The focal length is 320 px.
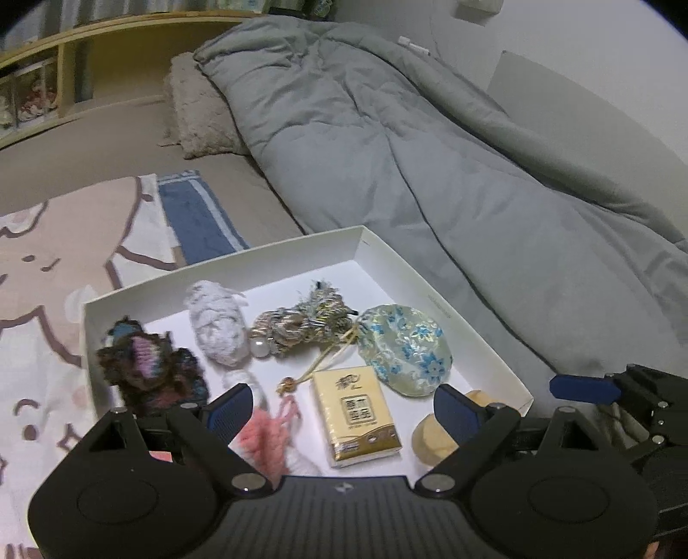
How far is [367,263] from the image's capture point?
1.250 feet

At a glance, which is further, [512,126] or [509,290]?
[512,126]

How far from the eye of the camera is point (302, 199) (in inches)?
16.65

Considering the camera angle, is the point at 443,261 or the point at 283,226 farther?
the point at 283,226

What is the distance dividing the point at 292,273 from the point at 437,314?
0.162m

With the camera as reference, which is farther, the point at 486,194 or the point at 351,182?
the point at 351,182

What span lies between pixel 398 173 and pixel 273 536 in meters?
0.412

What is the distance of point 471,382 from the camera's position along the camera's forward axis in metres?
0.305

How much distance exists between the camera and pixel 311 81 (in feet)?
1.628

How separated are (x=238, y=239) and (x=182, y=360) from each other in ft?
0.678

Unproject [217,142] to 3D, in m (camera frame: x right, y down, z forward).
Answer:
(-0.260, -0.352, 0.559)

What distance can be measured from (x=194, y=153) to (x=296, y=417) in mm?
571

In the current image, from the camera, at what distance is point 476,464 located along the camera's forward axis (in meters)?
0.064

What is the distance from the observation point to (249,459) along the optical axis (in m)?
0.171

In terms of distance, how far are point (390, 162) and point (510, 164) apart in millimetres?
209

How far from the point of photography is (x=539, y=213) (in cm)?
31.1

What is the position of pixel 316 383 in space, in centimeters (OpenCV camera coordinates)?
(-2.1, 5.4, 24.2)

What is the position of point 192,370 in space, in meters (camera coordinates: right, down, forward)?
(-0.120, 0.046, 0.233)

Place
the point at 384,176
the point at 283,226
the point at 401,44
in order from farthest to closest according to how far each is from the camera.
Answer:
1. the point at 401,44
2. the point at 283,226
3. the point at 384,176

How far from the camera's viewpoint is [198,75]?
533mm

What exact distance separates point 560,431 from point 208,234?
399mm

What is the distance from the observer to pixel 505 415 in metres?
0.087

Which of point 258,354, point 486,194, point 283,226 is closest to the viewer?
point 258,354
